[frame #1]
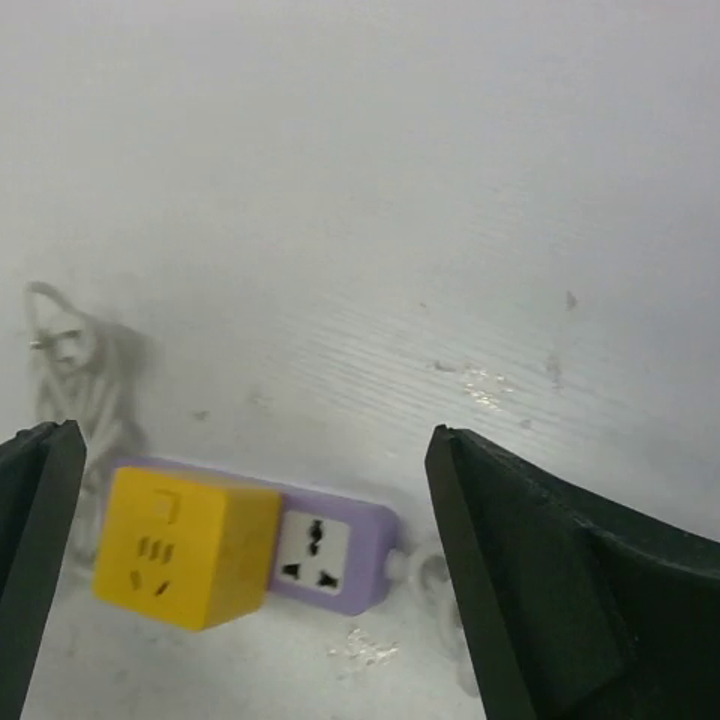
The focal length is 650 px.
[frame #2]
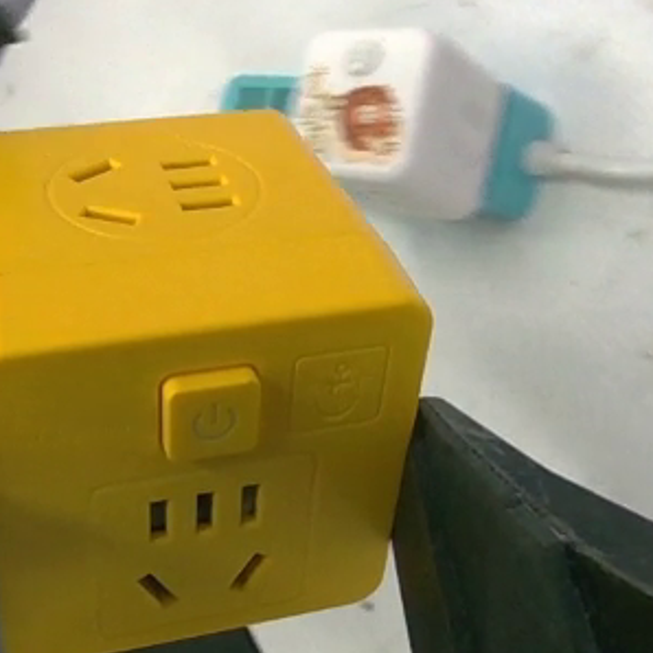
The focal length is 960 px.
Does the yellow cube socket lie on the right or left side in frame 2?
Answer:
left
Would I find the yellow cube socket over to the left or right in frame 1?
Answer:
left
